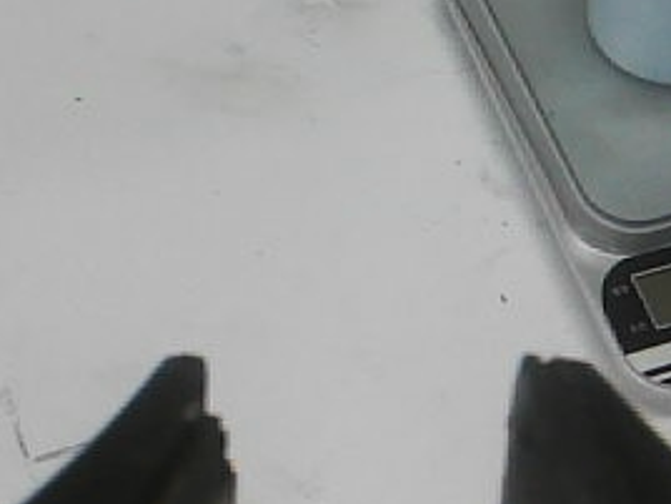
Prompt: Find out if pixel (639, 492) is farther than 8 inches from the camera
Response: no

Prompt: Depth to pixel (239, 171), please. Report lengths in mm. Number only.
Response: 455

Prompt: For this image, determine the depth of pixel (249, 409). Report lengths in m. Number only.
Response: 0.410

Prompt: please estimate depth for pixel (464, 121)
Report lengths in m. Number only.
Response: 0.471

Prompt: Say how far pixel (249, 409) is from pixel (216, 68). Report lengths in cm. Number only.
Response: 14.1

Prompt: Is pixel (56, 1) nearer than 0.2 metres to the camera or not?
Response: no

